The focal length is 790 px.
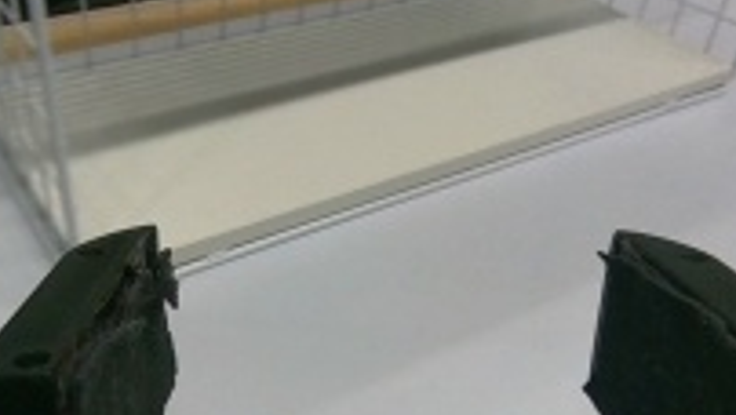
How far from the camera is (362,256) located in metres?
0.33

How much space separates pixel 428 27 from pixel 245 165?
0.19 m

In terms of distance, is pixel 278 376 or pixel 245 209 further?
pixel 245 209

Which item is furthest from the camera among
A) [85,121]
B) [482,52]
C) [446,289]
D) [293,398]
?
[482,52]

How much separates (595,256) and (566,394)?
0.280ft

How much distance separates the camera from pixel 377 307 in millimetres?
308

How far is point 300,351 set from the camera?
0.29 m

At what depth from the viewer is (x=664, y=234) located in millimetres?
368

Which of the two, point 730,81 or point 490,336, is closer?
point 490,336

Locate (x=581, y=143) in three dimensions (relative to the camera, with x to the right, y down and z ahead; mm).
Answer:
(110, -32, 425)

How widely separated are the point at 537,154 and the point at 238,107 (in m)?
0.15

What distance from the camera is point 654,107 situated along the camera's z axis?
0.46m

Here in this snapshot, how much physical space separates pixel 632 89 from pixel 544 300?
0.18m

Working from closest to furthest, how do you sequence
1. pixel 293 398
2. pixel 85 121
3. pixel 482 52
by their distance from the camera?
pixel 293 398 < pixel 85 121 < pixel 482 52

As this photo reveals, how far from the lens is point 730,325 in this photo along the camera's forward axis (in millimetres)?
82

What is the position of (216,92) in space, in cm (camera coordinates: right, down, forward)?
(-7.8, -5.8, 40.4)

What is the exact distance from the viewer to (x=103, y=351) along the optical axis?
78 millimetres

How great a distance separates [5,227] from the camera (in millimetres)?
322

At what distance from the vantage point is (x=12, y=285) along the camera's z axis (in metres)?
0.29

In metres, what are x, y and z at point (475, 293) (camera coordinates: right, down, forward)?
(0.043, 0.035, 0.322)

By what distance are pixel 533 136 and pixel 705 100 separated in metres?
0.14

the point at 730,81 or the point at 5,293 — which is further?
the point at 730,81

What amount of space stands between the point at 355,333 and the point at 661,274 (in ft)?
0.69
